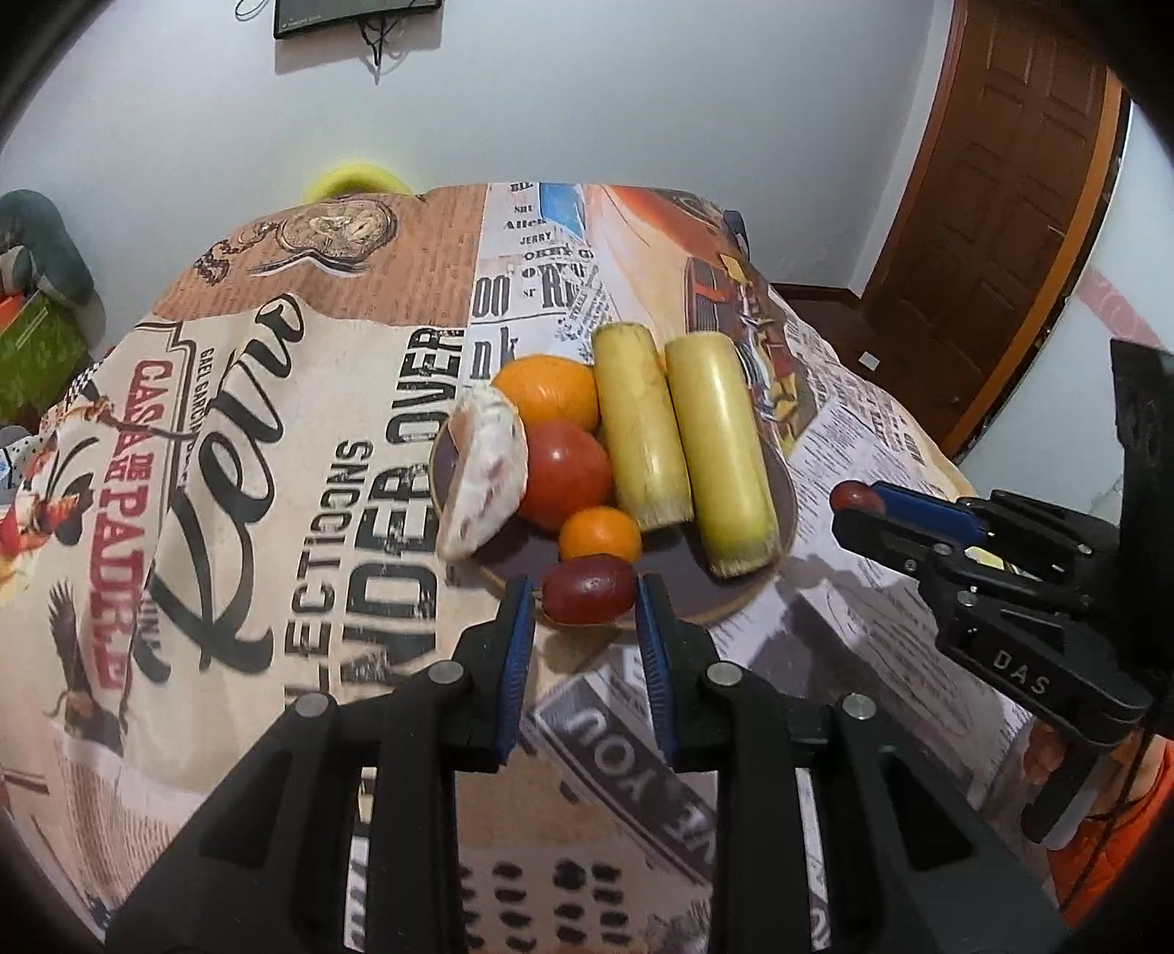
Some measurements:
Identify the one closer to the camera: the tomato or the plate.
The tomato
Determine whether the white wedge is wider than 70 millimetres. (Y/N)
N
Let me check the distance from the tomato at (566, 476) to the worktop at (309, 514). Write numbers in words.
One hundred thirty-six millimetres
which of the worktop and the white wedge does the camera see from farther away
The worktop
